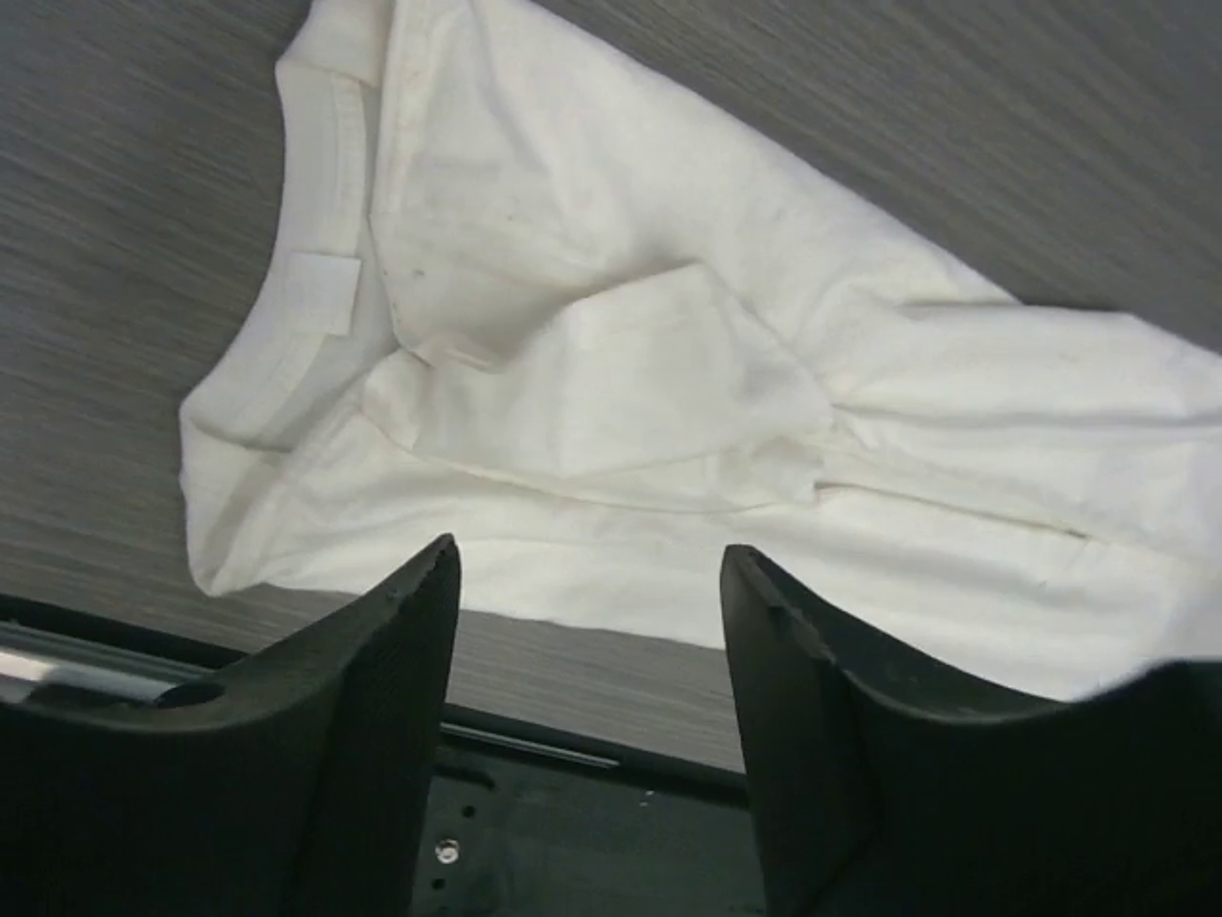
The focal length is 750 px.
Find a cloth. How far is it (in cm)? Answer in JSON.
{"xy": [569, 329], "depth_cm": 33.0}
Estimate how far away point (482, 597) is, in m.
0.344
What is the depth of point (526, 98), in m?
0.305
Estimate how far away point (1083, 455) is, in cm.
43.6
